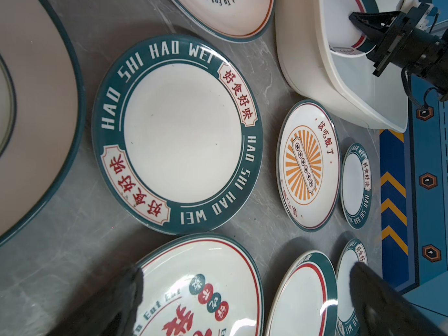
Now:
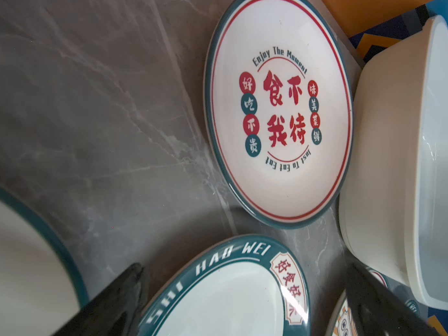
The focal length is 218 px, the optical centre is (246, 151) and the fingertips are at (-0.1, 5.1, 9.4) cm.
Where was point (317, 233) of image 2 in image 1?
[261, 71]
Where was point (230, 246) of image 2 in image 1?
[176, 42]
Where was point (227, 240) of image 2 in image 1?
[171, 35]
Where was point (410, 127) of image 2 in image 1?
out of view
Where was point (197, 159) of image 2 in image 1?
out of view
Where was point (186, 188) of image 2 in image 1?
out of view
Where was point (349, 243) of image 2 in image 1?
[292, 81]
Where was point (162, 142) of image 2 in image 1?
out of view
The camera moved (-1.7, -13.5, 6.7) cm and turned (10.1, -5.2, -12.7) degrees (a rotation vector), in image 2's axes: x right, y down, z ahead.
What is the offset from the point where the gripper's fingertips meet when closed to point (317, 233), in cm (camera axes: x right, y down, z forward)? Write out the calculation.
Same point in image 1: (261, 71)
Lens distortion: small, but non-square pixels can throw off triangulation
Depth ~ 26.1 cm
Right of the camera ~ 8.6 cm
Down from the camera ~ 9.1 cm
From the fingertips = (right, down, depth) - fingertips = (8.6, 9.1, 26.1) - (-0.1, 5.1, 9.4) = (8.7, 4.0, 16.7) cm
Between the fingers? no
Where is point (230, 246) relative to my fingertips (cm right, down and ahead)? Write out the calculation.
Same point in image 1: (176, 42)
Lens distortion: small, but non-square pixels can throw off triangulation
Depth ~ 15.9 cm
Right of the camera ~ -1.2 cm
Down from the camera ~ 6.5 cm
From the fingertips = (right, down, depth) - fingertips = (-1.2, 6.5, 15.9) - (-0.1, 5.1, 9.4) = (-1.1, 1.4, 6.5) cm
Between the fingers? no
